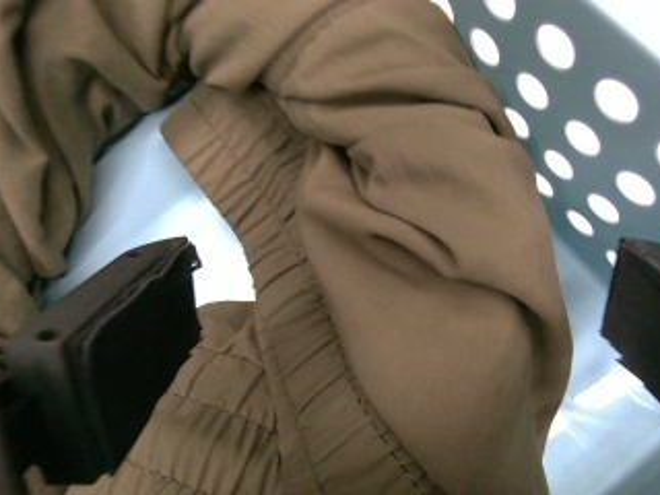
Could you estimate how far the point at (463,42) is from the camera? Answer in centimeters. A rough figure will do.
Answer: 10 centimeters
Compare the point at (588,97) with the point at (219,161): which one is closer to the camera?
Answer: the point at (588,97)
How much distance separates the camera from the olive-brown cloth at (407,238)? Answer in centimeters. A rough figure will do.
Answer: 9 centimeters
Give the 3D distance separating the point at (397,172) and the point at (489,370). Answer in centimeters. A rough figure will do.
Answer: 4 centimeters
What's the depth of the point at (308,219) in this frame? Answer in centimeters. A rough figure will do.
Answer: 10 centimeters
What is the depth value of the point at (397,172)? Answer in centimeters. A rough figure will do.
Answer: 9 centimeters
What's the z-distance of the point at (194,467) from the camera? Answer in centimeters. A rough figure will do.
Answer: 11 centimeters
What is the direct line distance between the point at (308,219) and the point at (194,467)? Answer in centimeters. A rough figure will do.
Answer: 7 centimeters
